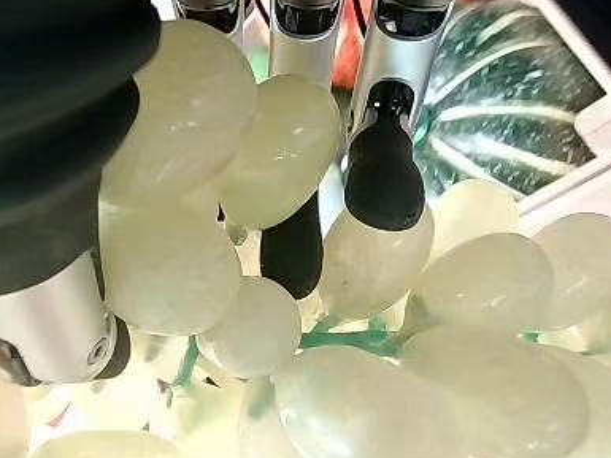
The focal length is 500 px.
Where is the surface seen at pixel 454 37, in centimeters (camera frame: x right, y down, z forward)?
(12.2, -15.7, 43.9)

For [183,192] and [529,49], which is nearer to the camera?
[183,192]

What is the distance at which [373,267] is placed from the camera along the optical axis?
11.6 centimetres

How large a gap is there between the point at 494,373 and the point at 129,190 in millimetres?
78

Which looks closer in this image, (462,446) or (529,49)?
(462,446)

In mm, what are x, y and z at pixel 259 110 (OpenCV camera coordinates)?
(-9, -23, 101)

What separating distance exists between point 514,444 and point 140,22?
97 millimetres

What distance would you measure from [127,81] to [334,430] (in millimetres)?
68

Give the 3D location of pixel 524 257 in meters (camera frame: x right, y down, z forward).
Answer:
(0.051, 0.007, 0.125)

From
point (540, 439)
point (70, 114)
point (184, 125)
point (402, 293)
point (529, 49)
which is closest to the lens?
point (70, 114)

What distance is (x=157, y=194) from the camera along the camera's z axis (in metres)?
0.08

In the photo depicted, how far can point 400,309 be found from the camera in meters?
0.12

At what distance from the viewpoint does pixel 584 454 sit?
10.7cm

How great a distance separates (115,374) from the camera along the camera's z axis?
0.09 m

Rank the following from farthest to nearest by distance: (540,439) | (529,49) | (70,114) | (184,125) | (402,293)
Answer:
(529,49), (402,293), (540,439), (184,125), (70,114)

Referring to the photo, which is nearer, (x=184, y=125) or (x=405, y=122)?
(x=184, y=125)

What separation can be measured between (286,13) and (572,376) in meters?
0.11

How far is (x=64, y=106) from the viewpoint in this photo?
1.98 inches

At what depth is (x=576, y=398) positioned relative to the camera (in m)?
0.10

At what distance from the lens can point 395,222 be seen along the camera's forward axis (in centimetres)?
11.3

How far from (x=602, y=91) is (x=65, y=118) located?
1.275 ft

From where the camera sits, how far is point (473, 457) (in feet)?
0.34

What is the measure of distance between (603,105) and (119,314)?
357 mm
